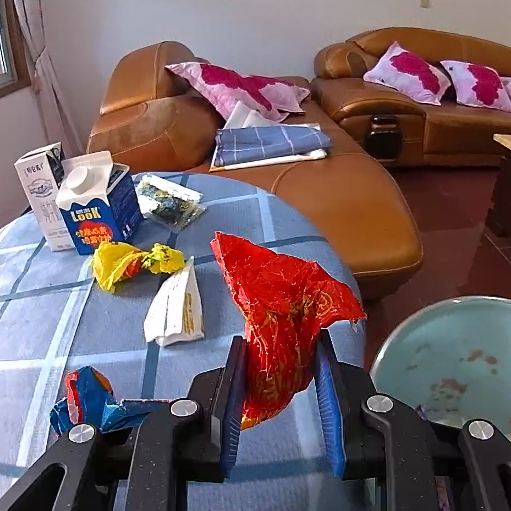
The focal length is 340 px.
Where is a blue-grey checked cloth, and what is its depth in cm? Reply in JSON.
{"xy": [263, 141], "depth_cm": 110.7}
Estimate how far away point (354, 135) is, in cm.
165.2
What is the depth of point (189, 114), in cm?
114.8
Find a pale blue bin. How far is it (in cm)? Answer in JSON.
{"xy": [495, 360], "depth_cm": 28.7}
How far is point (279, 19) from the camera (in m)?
2.028
